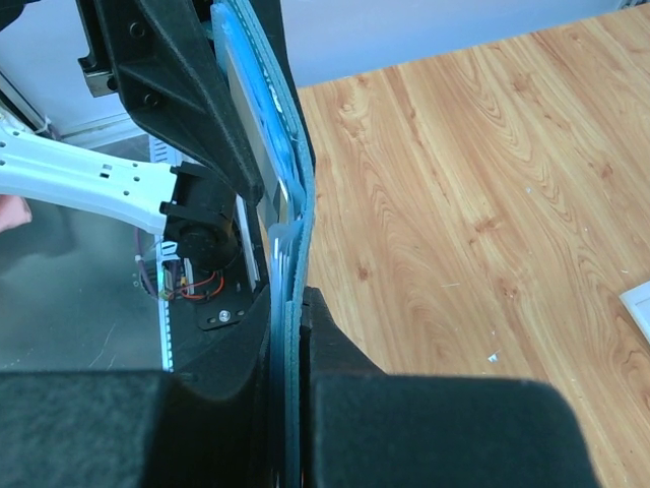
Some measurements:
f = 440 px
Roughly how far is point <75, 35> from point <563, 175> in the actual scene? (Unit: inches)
26.9
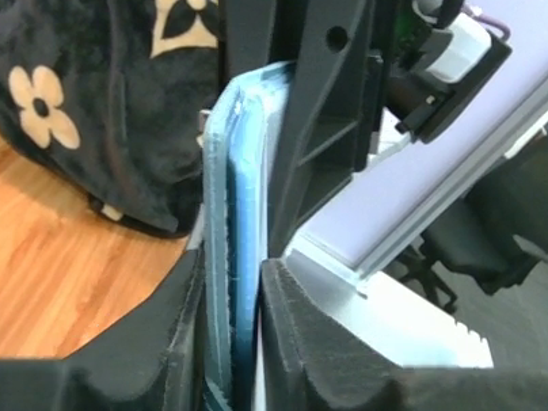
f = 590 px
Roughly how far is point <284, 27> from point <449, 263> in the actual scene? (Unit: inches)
87.1
